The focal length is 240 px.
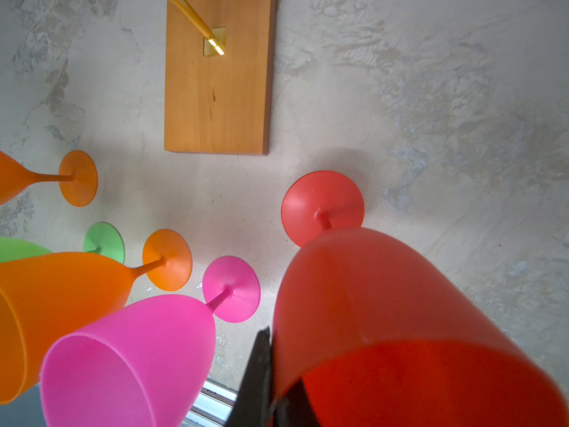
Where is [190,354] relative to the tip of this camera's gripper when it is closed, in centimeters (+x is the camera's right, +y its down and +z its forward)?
(-5.2, 3.2, 5.1)

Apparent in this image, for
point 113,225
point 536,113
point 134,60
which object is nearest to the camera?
point 536,113

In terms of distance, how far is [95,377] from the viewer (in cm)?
15.0

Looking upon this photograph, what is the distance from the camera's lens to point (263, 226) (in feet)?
0.883

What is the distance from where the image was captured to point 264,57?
0.766 feet

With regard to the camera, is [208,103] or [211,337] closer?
[211,337]

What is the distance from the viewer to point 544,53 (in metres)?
0.204

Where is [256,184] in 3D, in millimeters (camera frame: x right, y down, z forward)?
(-32, -30, 267)

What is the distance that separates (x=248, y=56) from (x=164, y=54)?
4.82 inches

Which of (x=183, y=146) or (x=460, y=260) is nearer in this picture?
(x=460, y=260)

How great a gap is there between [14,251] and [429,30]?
427 mm

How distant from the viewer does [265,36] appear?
0.231 meters

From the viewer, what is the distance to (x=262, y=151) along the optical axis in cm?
24.5

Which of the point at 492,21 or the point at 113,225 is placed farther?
the point at 113,225

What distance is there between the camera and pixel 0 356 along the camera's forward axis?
0.161m

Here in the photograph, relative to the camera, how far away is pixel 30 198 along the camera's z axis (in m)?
0.356

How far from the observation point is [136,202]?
0.308 m

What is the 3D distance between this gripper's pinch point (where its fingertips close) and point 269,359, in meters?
0.018

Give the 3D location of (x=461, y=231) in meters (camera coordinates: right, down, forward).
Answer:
(0.159, 0.015, 0.227)

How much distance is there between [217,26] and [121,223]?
0.847 ft

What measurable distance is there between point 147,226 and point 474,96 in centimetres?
37.3

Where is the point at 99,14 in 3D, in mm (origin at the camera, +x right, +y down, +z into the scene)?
(-243, -245, 299)

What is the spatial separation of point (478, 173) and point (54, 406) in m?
0.347

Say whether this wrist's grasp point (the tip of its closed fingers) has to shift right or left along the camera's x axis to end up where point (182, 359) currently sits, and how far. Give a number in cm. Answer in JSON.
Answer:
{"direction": "left", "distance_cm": 5.3}

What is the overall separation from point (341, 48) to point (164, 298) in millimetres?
262

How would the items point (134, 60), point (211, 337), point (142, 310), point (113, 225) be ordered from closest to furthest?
point (142, 310)
point (211, 337)
point (134, 60)
point (113, 225)

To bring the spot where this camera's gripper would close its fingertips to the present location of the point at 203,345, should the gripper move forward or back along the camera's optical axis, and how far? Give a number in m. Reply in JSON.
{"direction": "forward", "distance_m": 0.067}
